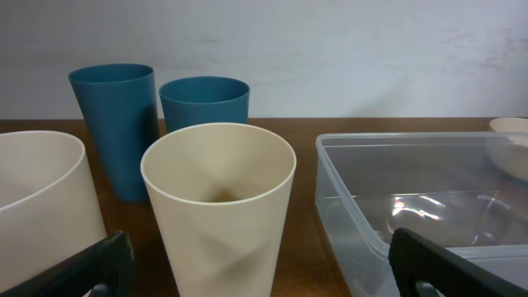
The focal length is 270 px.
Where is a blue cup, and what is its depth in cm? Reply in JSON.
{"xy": [114, 91], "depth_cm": 28.0}
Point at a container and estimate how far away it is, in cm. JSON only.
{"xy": [421, 181], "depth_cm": 38.7}
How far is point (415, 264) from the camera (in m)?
0.081
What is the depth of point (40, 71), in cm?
54.4
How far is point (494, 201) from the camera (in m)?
0.391
